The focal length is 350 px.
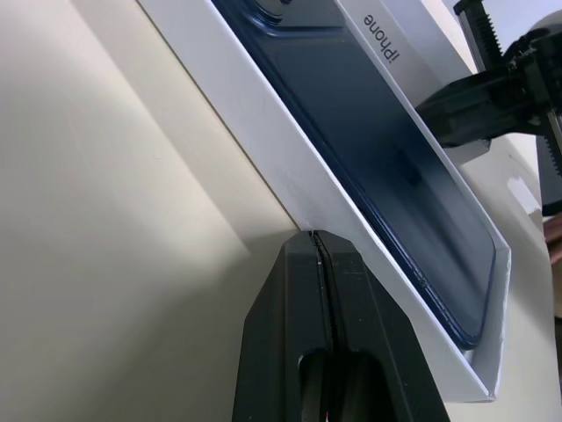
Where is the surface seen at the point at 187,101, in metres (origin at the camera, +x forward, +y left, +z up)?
(0.103, 0.028, 0.033)

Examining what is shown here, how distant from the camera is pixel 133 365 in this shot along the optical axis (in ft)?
0.225

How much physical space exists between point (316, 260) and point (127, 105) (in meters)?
0.065

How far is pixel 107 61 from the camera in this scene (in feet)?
0.310

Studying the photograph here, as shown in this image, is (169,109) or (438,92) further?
(438,92)

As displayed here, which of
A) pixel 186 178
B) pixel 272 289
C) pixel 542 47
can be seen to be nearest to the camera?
pixel 272 289

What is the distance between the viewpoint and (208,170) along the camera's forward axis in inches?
3.88

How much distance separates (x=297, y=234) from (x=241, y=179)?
23mm

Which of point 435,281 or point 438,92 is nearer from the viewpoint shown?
point 435,281

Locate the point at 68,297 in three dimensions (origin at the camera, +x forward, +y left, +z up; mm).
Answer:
(67, 42, -17)

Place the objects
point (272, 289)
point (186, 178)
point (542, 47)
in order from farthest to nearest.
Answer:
point (542, 47) → point (186, 178) → point (272, 289)

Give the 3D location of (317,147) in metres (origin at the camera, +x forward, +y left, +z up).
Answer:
(0.097, -0.010, 0.018)

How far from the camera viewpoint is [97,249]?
0.240ft

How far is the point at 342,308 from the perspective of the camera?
64mm

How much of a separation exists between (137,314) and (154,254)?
14 millimetres

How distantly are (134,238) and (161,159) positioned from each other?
0.079 feet

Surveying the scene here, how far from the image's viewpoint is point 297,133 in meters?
0.093

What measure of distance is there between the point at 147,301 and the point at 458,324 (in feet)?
0.277

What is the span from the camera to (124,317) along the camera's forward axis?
71mm

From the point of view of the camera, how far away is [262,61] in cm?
9.9

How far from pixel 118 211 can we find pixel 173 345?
32mm

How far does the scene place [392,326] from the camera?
0.204 feet
